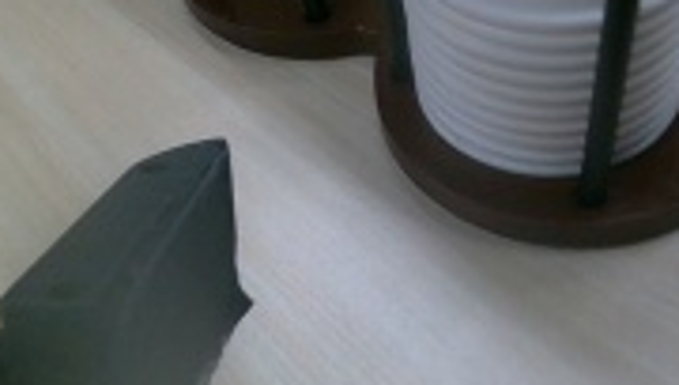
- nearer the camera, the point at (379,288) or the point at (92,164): the point at (379,288)
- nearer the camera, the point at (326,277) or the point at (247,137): the point at (326,277)
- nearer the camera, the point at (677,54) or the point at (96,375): the point at (96,375)
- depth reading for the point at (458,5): 167 millimeters
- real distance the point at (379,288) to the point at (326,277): 14 millimeters
